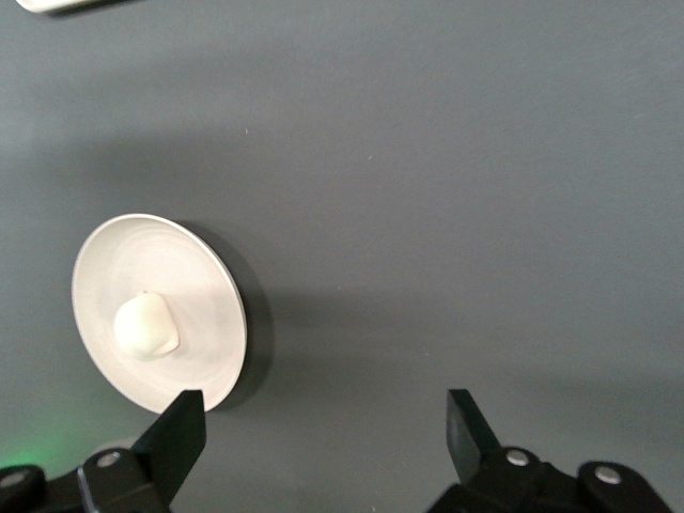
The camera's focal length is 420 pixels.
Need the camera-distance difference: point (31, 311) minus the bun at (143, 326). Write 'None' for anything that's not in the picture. 4.1 inches
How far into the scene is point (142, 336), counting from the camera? 14.6 inches
